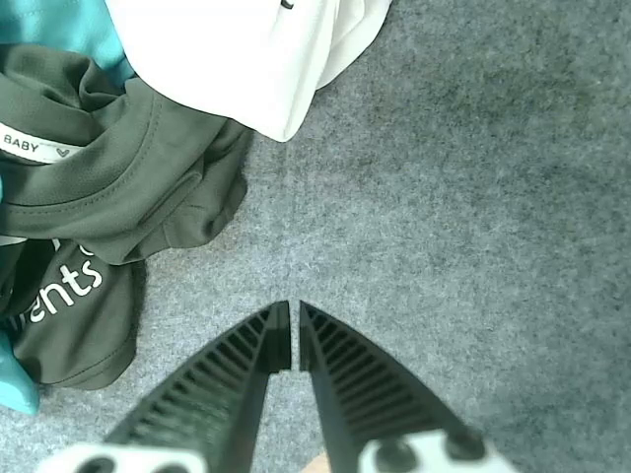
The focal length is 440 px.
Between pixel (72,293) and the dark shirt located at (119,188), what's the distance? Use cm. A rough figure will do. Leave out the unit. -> 6
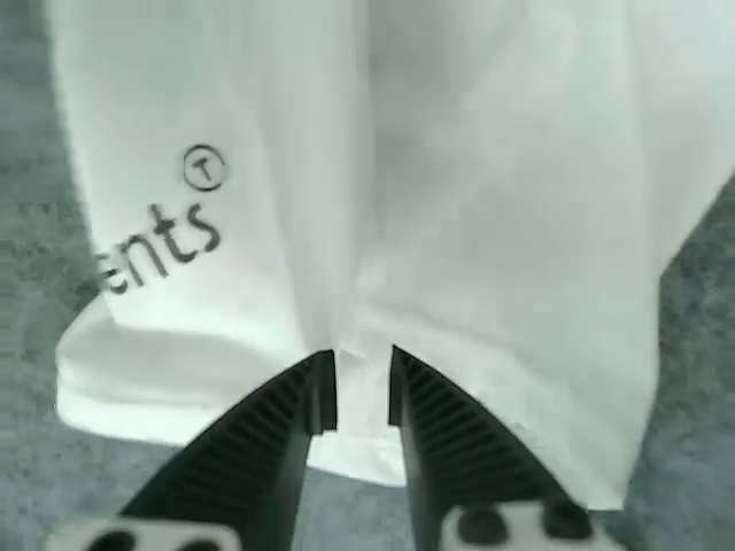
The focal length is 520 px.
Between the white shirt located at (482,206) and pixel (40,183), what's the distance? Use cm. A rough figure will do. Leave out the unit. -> 13
